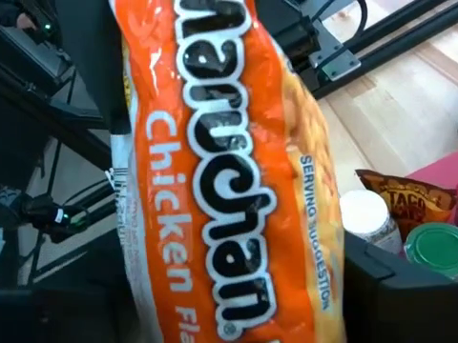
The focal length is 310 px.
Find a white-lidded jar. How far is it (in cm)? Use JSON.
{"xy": [368, 223], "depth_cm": 28.2}
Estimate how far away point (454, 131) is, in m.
0.38
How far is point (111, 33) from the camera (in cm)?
6.2
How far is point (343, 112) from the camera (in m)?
0.49
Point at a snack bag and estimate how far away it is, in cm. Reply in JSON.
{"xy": [231, 230], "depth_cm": 5.7}
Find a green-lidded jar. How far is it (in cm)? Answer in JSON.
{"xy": [439, 247], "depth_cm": 24.3}
